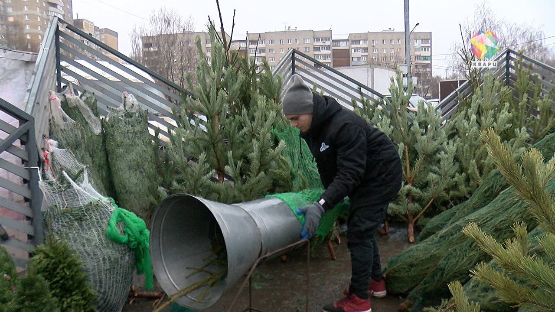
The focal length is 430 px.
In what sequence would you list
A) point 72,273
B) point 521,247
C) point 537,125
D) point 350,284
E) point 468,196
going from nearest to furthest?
point 521,247
point 72,273
point 350,284
point 468,196
point 537,125

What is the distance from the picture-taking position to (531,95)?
7.71m

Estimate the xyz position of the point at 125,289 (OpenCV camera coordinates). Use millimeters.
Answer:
(-1115, 981, 3189)

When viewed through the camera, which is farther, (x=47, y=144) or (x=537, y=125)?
(x=537, y=125)

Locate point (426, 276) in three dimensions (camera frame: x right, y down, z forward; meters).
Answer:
(1.13, 0.91, 3.28)

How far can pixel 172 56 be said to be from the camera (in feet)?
79.5

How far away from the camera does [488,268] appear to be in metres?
1.47

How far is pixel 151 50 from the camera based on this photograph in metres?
26.8

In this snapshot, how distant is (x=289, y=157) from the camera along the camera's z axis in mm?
4309

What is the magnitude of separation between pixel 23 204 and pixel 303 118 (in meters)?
2.46

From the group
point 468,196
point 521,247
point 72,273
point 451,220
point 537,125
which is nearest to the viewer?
point 521,247

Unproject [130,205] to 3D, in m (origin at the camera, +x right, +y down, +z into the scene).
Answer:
(-1.45, 0.49, 4.29)

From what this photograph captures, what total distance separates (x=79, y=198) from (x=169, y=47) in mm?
22630

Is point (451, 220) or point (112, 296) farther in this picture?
point (451, 220)

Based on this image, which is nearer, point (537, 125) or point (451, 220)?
point (451, 220)

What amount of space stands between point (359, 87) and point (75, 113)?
3879mm

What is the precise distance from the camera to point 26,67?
436cm

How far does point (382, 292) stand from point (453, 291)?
2131 mm

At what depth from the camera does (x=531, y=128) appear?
6.56 metres

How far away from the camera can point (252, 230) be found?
2.50 metres

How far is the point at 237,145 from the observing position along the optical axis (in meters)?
4.41

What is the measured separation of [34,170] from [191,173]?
56.7 inches

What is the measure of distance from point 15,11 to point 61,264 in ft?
91.4
